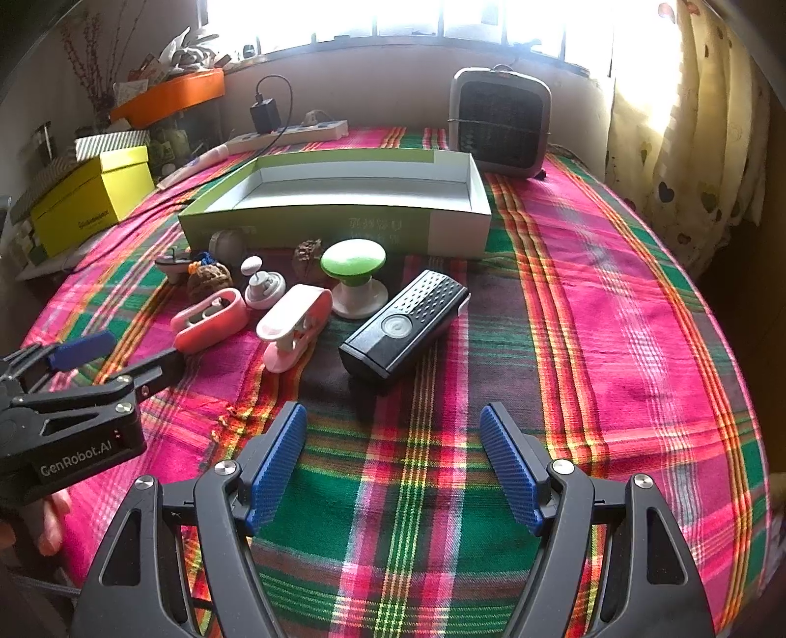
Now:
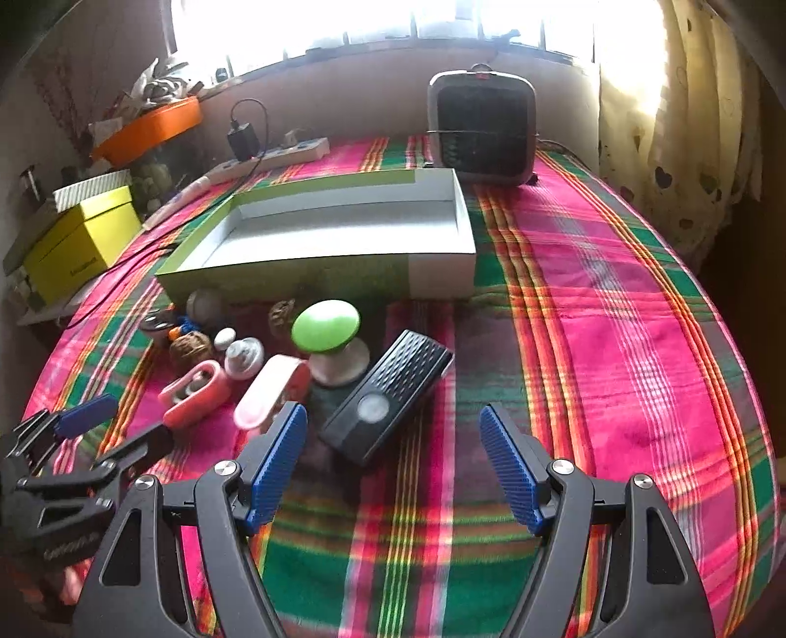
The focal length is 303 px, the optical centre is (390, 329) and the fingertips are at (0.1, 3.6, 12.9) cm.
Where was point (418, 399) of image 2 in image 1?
[437, 325]
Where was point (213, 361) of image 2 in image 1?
[234, 289]
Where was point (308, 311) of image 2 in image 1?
[335, 246]
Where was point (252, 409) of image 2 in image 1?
[274, 325]
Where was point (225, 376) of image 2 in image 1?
[244, 303]
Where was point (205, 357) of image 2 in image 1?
[226, 286]
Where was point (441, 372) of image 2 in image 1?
[458, 306]
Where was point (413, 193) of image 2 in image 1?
[431, 171]
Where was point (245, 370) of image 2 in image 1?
[266, 299]
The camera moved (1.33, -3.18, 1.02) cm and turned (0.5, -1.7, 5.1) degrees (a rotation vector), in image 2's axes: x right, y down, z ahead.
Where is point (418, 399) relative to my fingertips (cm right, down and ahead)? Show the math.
Match in image 1: (437, 325)
Lens distortion: small
Without the rotation = (437, 325) rotated by (-0.5, 1.7, -5.1) degrees = (446, 323)
Parallax in y = 323 - 399 = -76 px
Pixels from centre = 323 - 329 = -6 px
Depth = (focal length × move down - pixels from centre × move ahead) / parallax = (303 × (-3.18) - (-6) × 1.02) / (-76) = (-963.54 - (-6.12)) / (-76) = -957.42 / (-76) = 12.6 cm
Right of the camera = (x - centre x) × depth / focal length = (418 - 390) × 12.6 / 303 = 1.2 cm
Down from the camera = (y - centre y) × depth / focal length = (399 - 329) × 12.6 / 303 = 2.9 cm
From the fingertips = (right, down, depth) - fingertips = (1.2, 2.9, 12.6) - (0.1, 3.6, 12.9) = (1.1, -0.7, -0.3) cm
Is that point where the fingertips would close? yes
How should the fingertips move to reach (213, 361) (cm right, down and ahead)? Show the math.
Match in image 1: (234, 289)
Lens distortion: too large to triangulate
Depth by eye ≈ 14.9 cm
Right of the camera ≈ -10.0 cm
Down from the camera ≈ 1.8 cm
From the fingertips = (right, down, depth) - fingertips = (-10.0, 1.8, 14.9) - (0.1, 3.6, 12.9) = (-10.1, -1.8, 2.0) cm
Is that point where the fingertips would close? no
